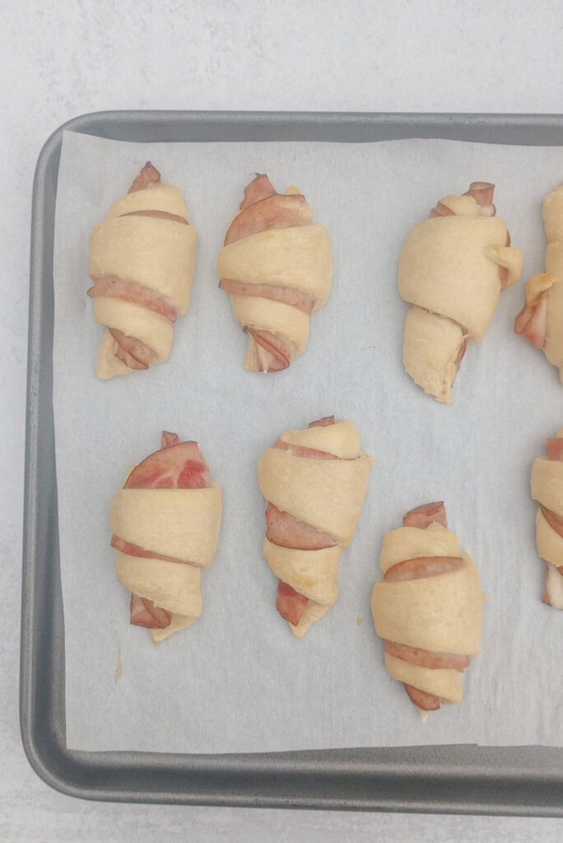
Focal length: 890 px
Planning a pinch grasp on the unbaked crescent roll at (x=453, y=285): how wide is it?

1.9 inches.

how long is the unbaked crescent roll at (x=453, y=285) actually, not in the image

3.9 inches.

the depth at the unbaked crescent roll at (x=453, y=285)?

16.1 inches.

